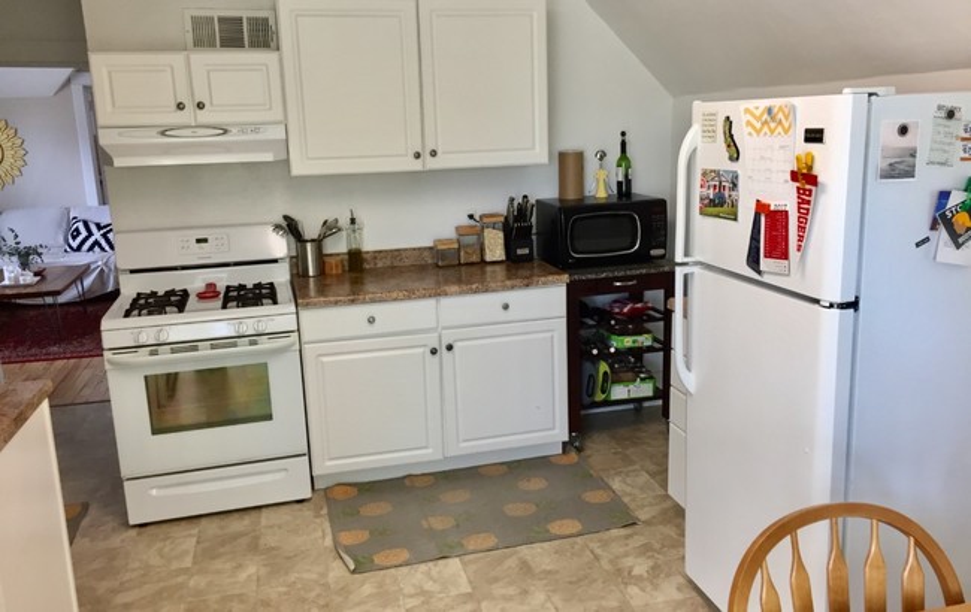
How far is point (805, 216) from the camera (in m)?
1.90
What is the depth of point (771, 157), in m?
2.02
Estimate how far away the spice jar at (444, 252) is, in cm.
386.7
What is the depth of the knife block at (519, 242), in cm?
388.5
